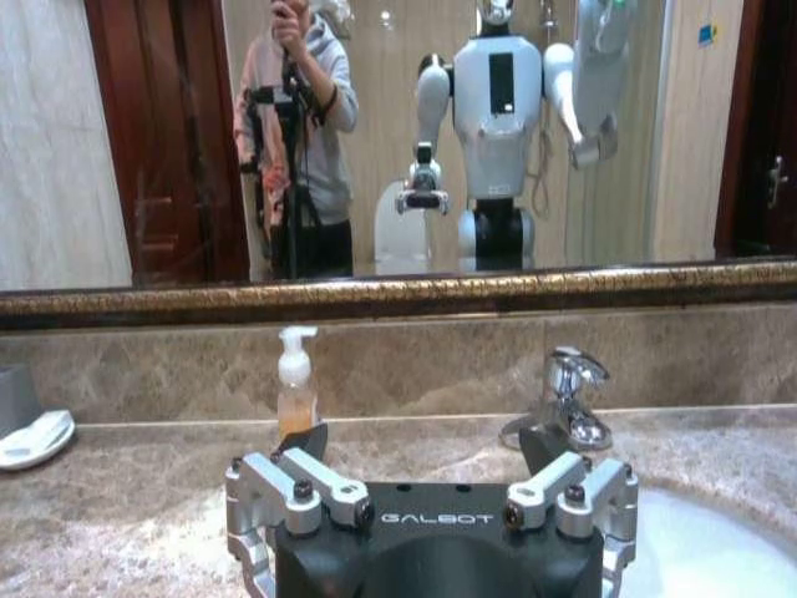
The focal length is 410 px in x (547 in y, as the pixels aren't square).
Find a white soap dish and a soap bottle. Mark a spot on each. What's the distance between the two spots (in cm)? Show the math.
White soap dish: pixel (31, 445), depth ≈ 48.7 cm
Soap bottle: pixel (297, 401), depth ≈ 43.7 cm
Offset across the image ≈ 33.8 cm
Depth offset = 48.7 − 43.7 = 5.0 cm
Straight-line distance = √(offset across the image² + depth offset²) = √(33.8² + 5.0²) = 34.2 cm
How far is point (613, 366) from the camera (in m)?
0.520
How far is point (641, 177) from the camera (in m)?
2.105
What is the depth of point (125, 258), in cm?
98.0
